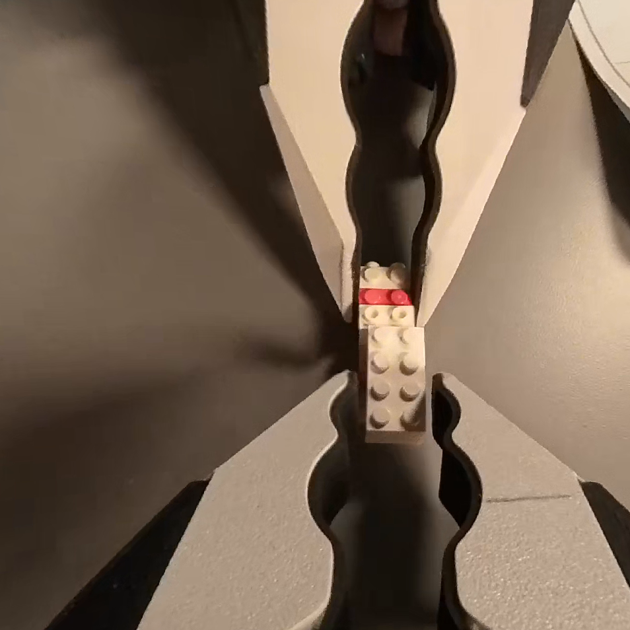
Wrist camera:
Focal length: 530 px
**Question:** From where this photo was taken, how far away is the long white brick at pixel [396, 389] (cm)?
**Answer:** around 14.5 cm

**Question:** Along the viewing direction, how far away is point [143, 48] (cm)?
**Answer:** around 25.5 cm

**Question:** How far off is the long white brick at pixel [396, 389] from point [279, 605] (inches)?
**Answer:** around 3.3 in

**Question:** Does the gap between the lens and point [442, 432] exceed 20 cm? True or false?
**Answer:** false

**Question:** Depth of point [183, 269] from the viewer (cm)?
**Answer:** around 19.5 cm

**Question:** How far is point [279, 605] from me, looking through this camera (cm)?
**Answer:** around 6.8 cm

